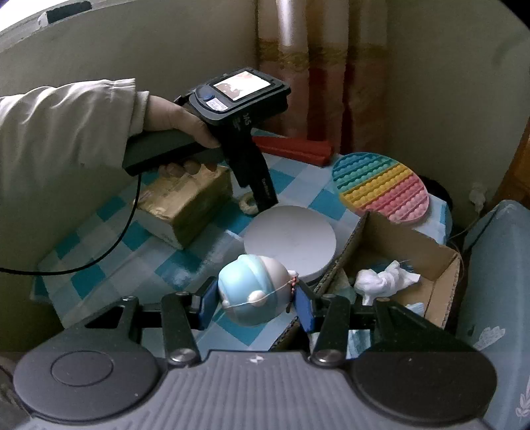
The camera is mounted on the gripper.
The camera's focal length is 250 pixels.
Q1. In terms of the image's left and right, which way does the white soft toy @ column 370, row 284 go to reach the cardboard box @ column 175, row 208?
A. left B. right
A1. A

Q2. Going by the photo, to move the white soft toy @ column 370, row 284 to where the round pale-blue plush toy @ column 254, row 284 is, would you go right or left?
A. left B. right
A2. A

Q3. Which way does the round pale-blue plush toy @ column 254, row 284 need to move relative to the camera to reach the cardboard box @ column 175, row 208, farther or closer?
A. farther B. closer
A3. A

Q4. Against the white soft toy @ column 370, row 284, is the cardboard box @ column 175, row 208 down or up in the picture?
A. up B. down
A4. A

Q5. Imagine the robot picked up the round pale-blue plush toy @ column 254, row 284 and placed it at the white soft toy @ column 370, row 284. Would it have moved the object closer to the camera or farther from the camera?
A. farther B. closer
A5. A

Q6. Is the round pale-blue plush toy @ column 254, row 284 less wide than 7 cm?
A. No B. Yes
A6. B

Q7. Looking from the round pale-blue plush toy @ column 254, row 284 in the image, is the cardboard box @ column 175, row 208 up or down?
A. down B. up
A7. B

